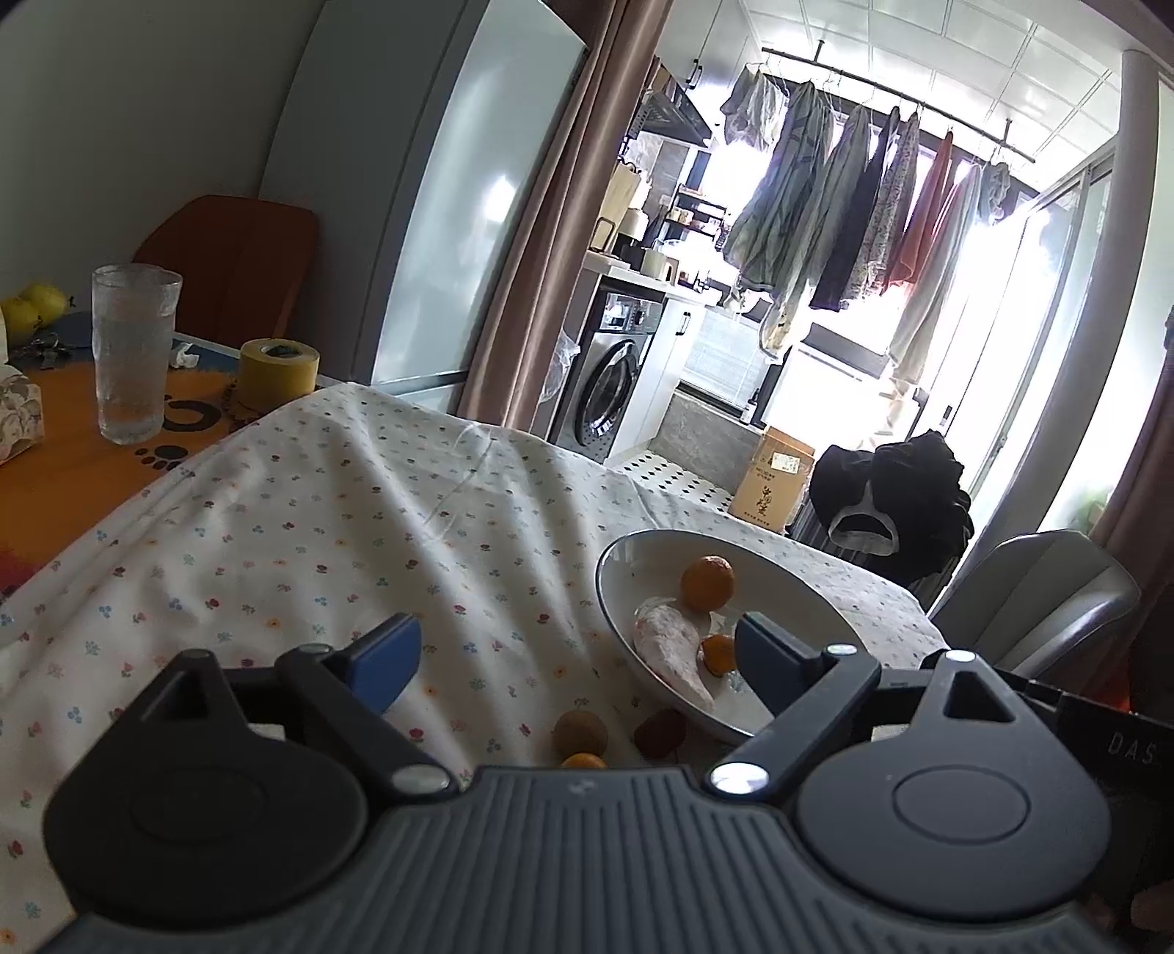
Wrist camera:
Given a 20 millimetres finger opening, is the brown fruit at 706,581 narrow enough?
Options: No | Yes
No
If the white bowl at 637,568 marks the destination, how far should the brown fruit at 706,581 travel left/right, up/down and forward/back as the camera sees it?
Options: 48 millimetres to the left, 10 millimetres up, 3 millimetres forward | 48 millimetres to the right, 10 millimetres up, 3 millimetres forward
48 millimetres to the left, 10 millimetres up, 3 millimetres forward
